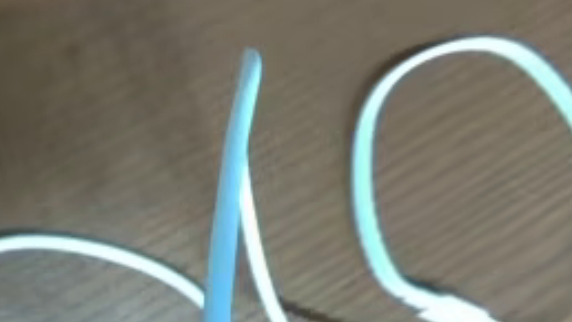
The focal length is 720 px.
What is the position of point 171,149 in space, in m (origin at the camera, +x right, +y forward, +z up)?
(-0.035, 0.214, 0.003)

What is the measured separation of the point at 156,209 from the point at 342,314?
6.9cm

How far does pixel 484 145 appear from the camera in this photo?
0.257 metres

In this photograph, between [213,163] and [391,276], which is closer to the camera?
[213,163]

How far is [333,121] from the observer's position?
23.6 cm

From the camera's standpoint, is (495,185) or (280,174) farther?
(495,185)

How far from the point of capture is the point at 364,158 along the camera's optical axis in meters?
0.239

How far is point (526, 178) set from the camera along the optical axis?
0.860 feet

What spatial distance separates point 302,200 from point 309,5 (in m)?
0.063

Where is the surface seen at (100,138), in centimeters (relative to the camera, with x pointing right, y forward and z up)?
(-5.4, 20.6, 0.6)

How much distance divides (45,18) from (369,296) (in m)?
0.132

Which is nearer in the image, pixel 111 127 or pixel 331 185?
pixel 111 127

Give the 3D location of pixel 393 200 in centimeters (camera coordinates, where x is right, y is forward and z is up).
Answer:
(3.4, 24.1, -1.3)

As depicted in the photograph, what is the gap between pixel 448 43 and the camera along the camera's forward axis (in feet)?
0.834

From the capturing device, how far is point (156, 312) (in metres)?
0.208

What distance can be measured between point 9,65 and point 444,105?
0.465 feet

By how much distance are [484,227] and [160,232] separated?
0.112m

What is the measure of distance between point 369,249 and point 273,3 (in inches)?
3.31

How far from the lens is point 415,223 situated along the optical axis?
0.244 metres

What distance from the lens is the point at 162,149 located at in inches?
8.39

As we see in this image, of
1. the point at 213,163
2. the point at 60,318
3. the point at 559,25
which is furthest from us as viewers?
the point at 559,25

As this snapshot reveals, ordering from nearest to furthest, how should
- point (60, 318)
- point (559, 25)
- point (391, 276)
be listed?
point (60, 318), point (391, 276), point (559, 25)

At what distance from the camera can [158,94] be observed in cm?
21.4
